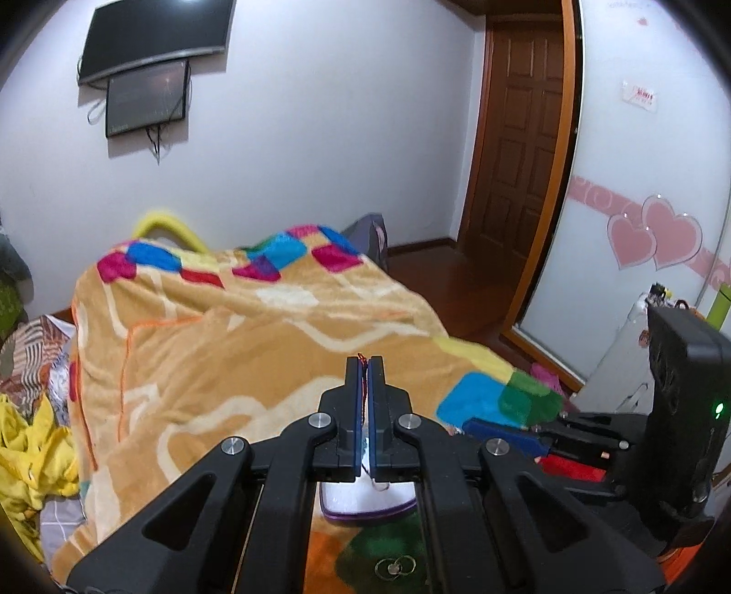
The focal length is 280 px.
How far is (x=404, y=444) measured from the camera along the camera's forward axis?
7.3 cm

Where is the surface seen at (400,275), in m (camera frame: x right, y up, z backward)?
(0.221, 0.125, -1.822)

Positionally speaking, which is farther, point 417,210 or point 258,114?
point 417,210

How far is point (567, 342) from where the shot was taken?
3.334 feet

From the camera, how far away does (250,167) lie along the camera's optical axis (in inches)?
47.09

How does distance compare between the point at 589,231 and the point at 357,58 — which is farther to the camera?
the point at 357,58

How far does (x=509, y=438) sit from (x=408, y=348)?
0.252 m

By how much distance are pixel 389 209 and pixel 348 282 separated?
4.154ft

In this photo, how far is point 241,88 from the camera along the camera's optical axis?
94.9 centimetres

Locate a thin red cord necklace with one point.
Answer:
[364, 393]

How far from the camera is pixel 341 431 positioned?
0.255ft

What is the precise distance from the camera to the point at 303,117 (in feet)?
3.918

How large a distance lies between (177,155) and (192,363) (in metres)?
1.168

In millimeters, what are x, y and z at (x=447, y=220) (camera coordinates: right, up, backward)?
(661, 615, -2189)

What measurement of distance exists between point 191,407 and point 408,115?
1825 mm

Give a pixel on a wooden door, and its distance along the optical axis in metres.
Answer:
[516, 151], 1.523 metres

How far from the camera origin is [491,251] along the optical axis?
77.15 inches

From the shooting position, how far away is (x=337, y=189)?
1.531m

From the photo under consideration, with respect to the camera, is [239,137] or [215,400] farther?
[239,137]
